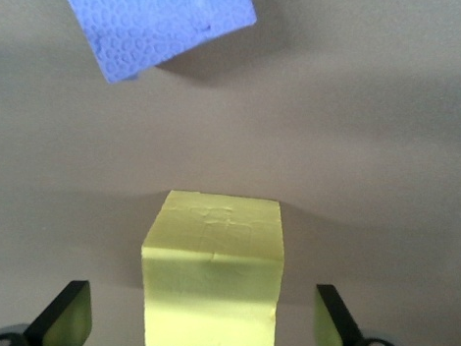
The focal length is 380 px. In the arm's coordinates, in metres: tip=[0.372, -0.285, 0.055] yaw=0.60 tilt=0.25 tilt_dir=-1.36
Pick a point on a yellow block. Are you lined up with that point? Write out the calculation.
Yellow block: at (213, 288)
Going straight down, the gripper lands at: (204, 296)
Gap right in the picture ≈ 0.004 m
Gap up in the picture ≈ 0.004 m
Picture right, in the arm's axes = (cos(yaw), sin(yaw)) = (cos(0.60), sin(0.60)) = (0.825, 0.565)
Picture up, in the arm's axes = (-sin(yaw), cos(yaw)) = (-0.565, 0.825)
Move = gap right × picture right + gap up × picture up = 0.004 × (0.825, 0.565) + 0.004 × (-0.565, 0.825) = (0.001, 0.006) m
Target = tip + move = (0.372, -0.285) + (0.001, 0.006) = (0.373, -0.279) m
Length of the move = √(0.001² + 0.006²) = 0.006 m
Lined up (within 0.02 m)? 0.006 < 0.02, so yes
